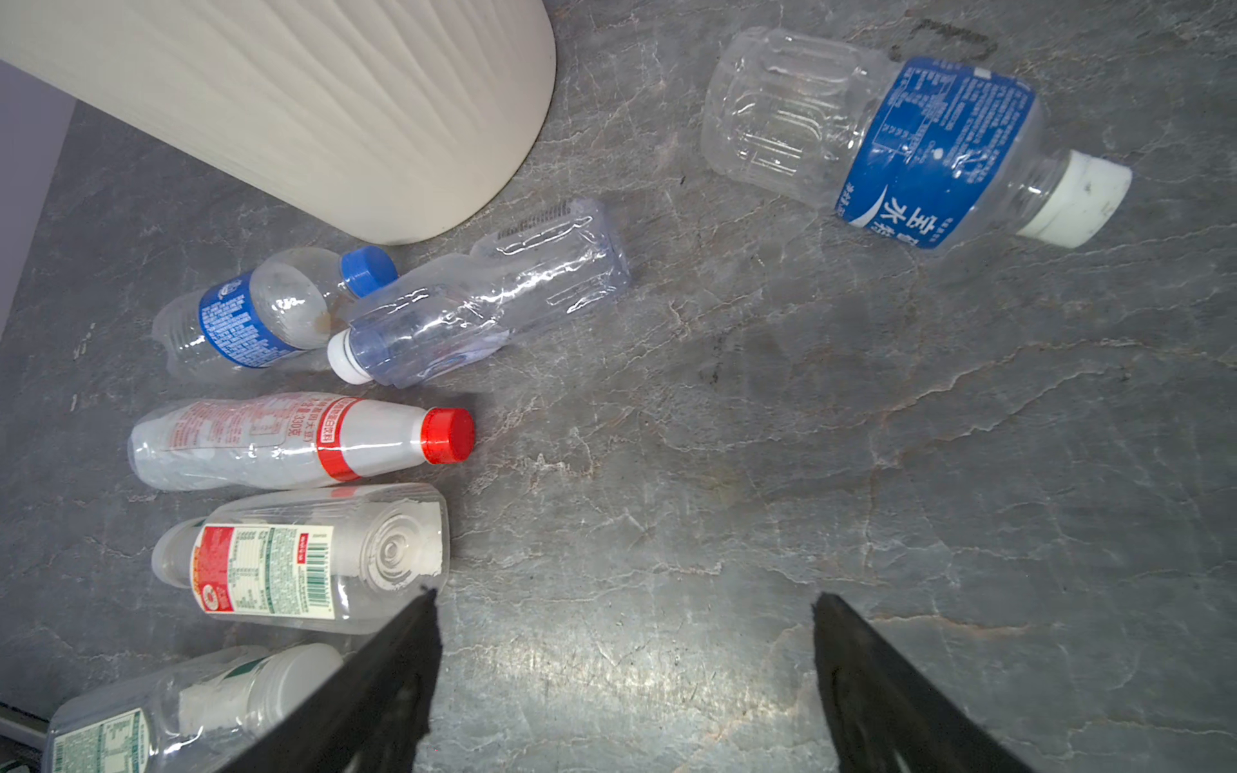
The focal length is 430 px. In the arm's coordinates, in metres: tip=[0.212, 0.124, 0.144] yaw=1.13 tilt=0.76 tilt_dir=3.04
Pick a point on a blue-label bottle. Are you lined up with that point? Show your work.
Blue-label bottle: at (904, 140)
Where the gripper would land if lowered vertically: (702, 544)
Gap right in the picture: about 0.093 m
Gap up in the picture: about 0.149 m
Picture right, in the arm's axes = (cos(yaw), sin(yaw)) = (cos(1.13), sin(1.13)) = (0.427, 0.904)
Picture up, in the arm's axes = (-sin(yaw), cos(yaw)) = (-0.904, 0.427)
Move = gap right * picture right + gap up * picture up = 0.093 * (0.427, 0.904) + 0.149 * (-0.904, 0.427) = (-0.095, 0.148) m
Target = tip + move = (0.212, 0.124) + (-0.095, 0.148) = (0.117, 0.272) m
Length of the move = sqrt((-0.095)^2 + 0.148^2) = 0.176 m
Lined up (within 0.02 m)? 0.176 >= 0.02, so no
